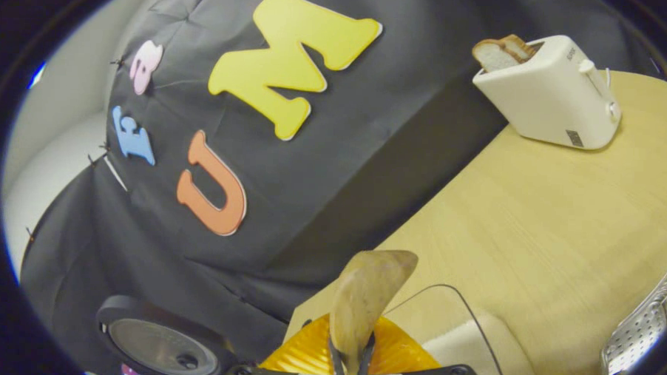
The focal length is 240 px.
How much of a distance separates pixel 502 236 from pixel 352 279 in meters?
0.30

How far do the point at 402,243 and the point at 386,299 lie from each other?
428mm

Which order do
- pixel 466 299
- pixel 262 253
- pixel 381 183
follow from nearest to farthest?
pixel 466 299 → pixel 381 183 → pixel 262 253

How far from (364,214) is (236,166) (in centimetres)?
37.4

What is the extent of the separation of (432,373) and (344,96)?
0.51 m

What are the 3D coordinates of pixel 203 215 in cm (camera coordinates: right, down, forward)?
(-44.8, 9.2, 74.7)

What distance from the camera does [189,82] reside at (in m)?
0.55

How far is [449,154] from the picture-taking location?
49.1 centimetres

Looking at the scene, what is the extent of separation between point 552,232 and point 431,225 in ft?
0.86

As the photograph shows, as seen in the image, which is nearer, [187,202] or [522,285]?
[522,285]

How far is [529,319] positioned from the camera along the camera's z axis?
0.15 metres

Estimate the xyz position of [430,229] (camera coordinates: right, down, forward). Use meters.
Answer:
(0.193, 0.090, 0.448)

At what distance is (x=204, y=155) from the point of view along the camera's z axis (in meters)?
0.65

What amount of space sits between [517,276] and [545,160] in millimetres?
238

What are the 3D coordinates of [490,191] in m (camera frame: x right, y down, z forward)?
(0.283, -0.003, 0.375)

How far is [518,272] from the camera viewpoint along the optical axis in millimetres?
213

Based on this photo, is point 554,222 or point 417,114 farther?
point 417,114

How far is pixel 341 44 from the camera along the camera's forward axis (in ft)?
1.35

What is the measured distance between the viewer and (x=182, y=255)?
0.81 m

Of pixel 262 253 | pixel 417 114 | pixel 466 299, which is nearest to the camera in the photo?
pixel 466 299

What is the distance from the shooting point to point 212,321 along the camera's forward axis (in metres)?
0.78

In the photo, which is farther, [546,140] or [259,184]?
[259,184]

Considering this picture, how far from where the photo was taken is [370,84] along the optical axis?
44.5 centimetres
